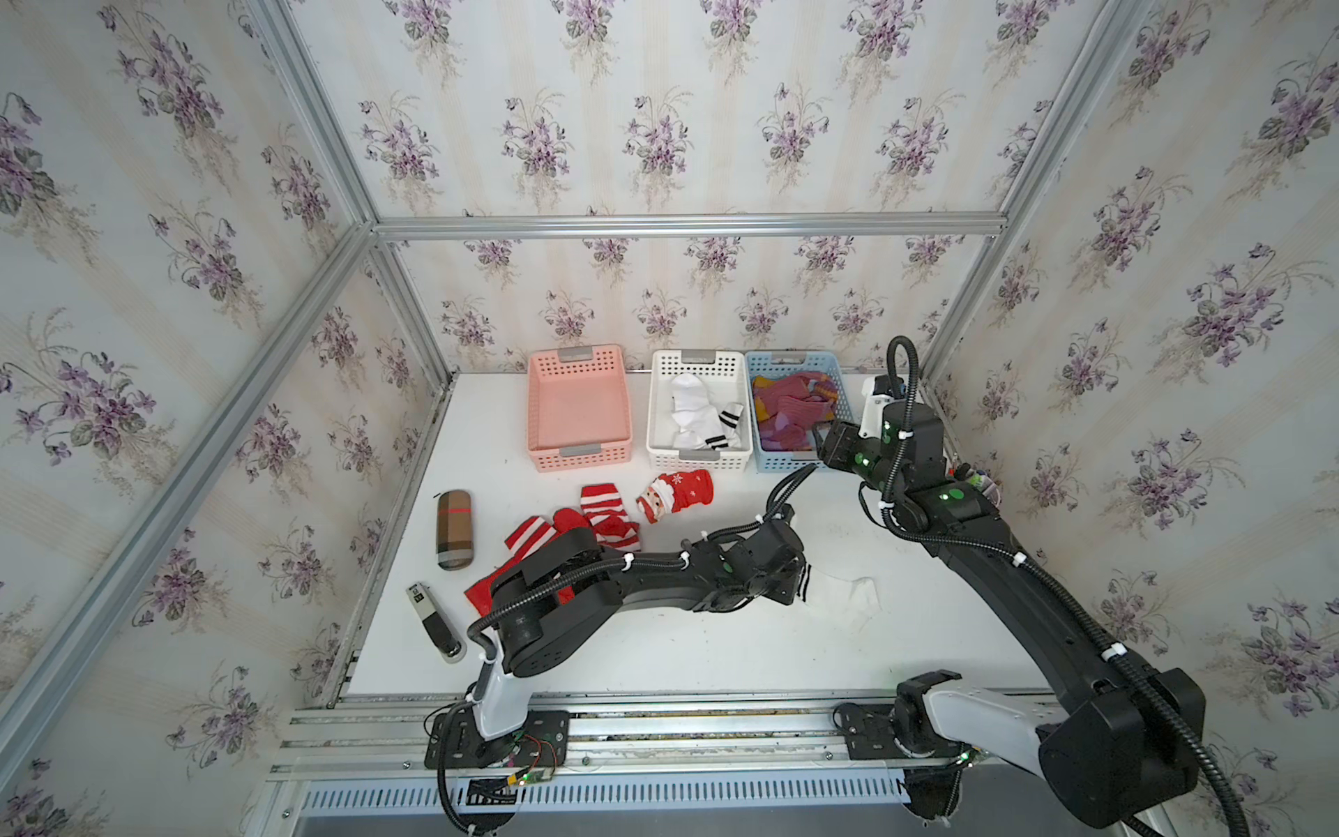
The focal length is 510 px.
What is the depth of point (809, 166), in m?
0.919
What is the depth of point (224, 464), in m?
0.610
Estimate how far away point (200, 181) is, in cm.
62.8
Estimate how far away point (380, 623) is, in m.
0.860
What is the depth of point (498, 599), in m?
0.497
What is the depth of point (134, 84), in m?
0.551
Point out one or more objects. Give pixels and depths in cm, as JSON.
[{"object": "aluminium base rail", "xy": [612, 736], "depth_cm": 75.5}, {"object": "brown plaid glasses case", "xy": [455, 545], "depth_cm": 90.8}]
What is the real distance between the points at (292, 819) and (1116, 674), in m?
0.966
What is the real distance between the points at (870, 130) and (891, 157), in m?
0.071
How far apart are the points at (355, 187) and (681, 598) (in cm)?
86.8
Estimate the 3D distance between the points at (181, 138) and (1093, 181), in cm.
124.0
